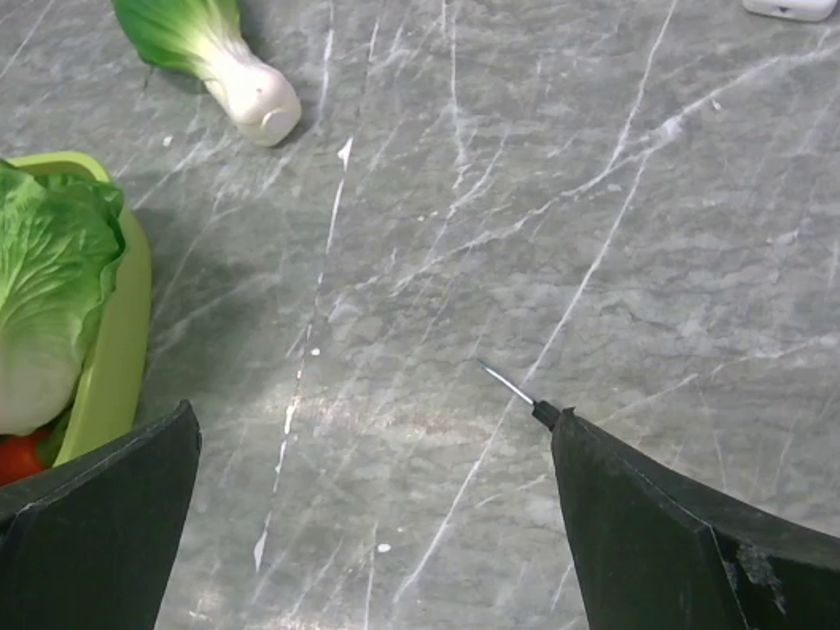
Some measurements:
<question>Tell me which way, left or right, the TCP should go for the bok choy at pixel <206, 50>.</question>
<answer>Left</answer>
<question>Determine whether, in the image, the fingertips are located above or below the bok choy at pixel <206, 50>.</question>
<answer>Below</answer>
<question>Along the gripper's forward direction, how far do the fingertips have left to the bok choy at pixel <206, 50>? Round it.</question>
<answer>16 inches</answer>
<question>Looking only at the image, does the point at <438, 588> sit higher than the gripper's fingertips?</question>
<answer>No</answer>
